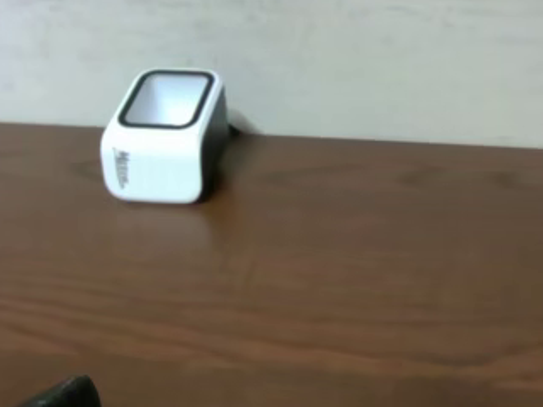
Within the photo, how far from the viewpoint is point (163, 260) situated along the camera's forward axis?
0.433 m

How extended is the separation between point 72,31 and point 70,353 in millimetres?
382

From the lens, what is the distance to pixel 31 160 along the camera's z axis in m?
0.608

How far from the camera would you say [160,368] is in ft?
1.101

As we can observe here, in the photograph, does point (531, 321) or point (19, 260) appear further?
point (19, 260)

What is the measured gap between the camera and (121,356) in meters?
0.348

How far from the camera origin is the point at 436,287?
369 mm

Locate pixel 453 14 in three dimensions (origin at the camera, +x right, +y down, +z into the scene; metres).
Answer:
(0.173, -0.179, 0.504)

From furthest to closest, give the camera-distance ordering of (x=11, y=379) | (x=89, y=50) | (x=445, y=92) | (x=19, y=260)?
(x=89, y=50) → (x=445, y=92) → (x=19, y=260) → (x=11, y=379)

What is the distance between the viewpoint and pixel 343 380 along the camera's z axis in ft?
1.013

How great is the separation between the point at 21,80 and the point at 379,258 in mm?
465

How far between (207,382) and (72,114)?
0.438 m

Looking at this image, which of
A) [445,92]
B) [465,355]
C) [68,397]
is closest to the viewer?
[68,397]

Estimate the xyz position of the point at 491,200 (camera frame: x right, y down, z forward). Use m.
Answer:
(0.194, -0.003, 0.462)

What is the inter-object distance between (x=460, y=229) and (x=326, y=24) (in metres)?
0.247

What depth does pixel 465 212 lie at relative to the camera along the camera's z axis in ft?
1.472

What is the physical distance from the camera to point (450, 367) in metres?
0.306

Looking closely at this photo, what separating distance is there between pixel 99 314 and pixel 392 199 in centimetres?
25.1

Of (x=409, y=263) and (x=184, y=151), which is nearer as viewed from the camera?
(x=409, y=263)

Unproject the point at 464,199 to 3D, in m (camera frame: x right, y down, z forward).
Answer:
(0.171, -0.004, 0.469)

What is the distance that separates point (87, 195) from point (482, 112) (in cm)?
38.9

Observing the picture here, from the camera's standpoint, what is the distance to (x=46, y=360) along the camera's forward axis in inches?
13.90
